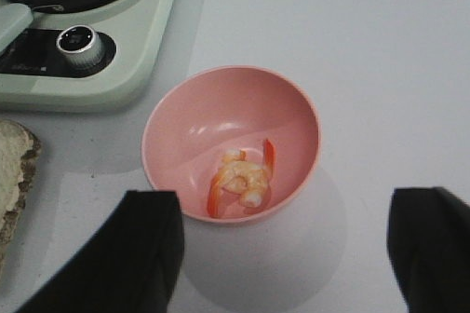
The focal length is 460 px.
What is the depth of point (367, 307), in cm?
32.9
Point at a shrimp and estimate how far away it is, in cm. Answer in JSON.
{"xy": [242, 177], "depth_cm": 36.7}
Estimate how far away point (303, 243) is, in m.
0.356
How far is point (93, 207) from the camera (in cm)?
38.0
